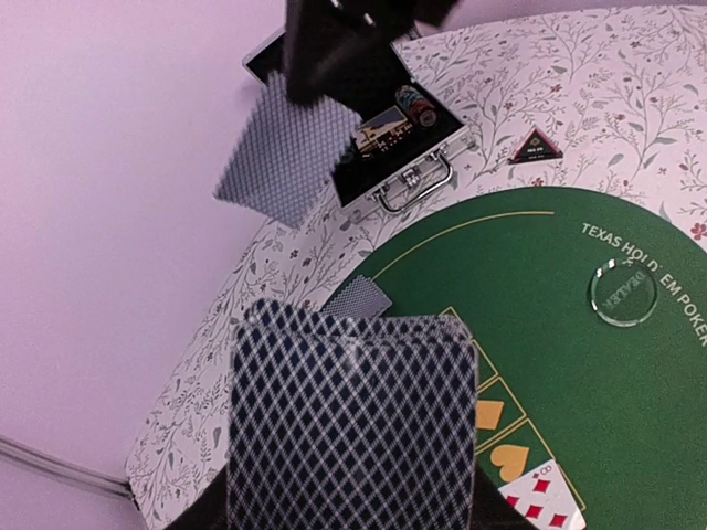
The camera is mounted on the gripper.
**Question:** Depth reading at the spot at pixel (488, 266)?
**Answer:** about 35.5 cm

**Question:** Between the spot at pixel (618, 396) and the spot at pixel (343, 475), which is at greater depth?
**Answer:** the spot at pixel (618, 396)

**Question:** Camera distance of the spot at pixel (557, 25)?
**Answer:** about 50.3 cm

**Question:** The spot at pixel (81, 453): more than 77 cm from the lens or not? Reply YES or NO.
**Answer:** NO

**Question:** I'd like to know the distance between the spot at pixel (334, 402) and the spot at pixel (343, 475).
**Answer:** about 1.5 cm

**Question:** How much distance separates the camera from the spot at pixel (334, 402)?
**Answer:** about 6.8 cm

